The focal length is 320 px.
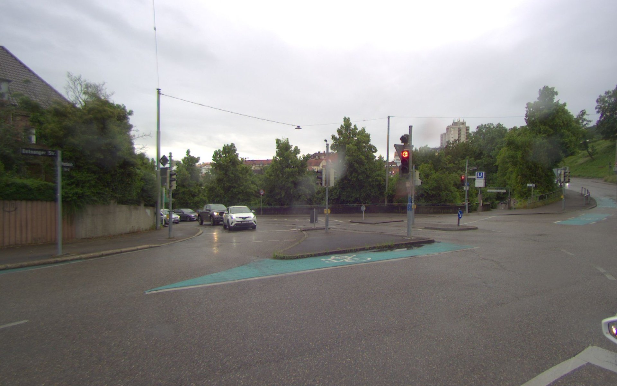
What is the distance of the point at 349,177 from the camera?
3573 centimetres

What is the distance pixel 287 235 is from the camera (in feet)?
45.1

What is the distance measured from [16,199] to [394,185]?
27054mm

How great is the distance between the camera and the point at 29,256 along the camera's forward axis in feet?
28.2

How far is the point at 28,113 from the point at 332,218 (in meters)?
18.7

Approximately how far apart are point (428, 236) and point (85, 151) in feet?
45.6

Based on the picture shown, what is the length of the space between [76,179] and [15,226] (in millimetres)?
2614

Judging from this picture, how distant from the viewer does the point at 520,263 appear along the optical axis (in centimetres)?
708

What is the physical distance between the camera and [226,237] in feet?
45.9

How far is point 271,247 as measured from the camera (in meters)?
10.2

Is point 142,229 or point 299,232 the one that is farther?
point 142,229

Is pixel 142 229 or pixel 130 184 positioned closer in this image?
pixel 130 184

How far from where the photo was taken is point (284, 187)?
1578 inches

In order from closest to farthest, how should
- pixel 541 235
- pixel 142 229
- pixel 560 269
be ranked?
pixel 560 269 < pixel 541 235 < pixel 142 229

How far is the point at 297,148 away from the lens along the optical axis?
41095 millimetres

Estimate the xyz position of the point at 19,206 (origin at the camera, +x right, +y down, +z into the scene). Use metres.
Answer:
(-10.54, 0.37, 11.43)

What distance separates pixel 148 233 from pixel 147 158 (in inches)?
1702

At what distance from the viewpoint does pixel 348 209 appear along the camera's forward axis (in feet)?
111

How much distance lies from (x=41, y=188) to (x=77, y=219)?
200 cm

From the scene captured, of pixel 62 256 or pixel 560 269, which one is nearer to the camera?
pixel 560 269

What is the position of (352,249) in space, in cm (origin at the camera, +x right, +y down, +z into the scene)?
(124, 153, 934)

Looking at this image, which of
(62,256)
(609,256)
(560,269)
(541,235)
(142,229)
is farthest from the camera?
(142,229)

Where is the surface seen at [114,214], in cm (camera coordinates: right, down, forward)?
(-977, 92, 1576)
